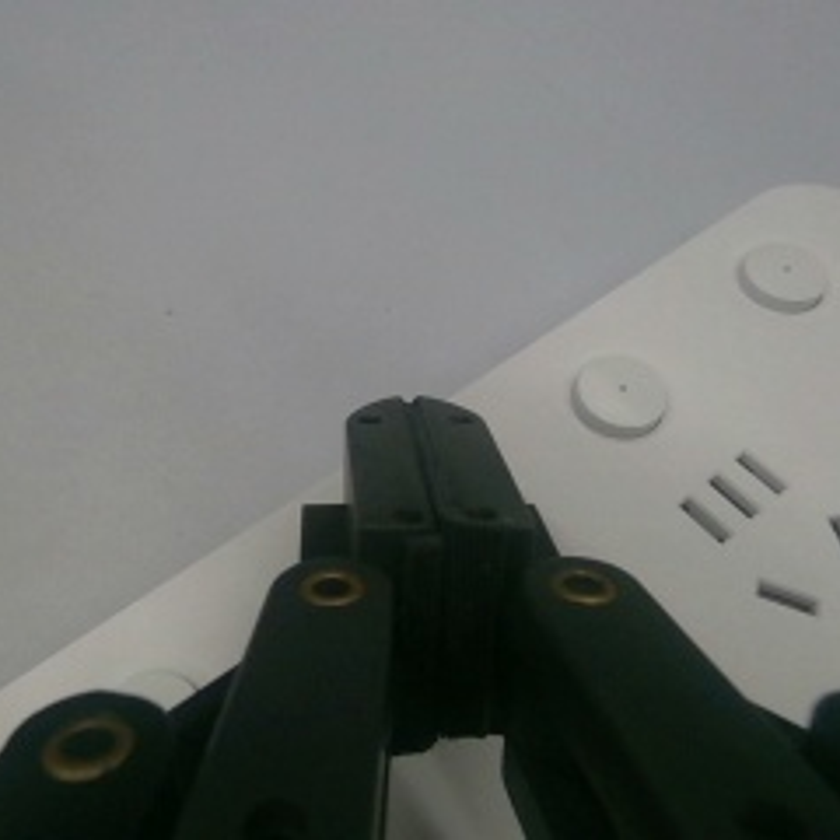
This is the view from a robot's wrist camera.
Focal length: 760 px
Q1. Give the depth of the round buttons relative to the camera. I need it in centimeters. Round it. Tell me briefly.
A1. 12 cm from the camera.

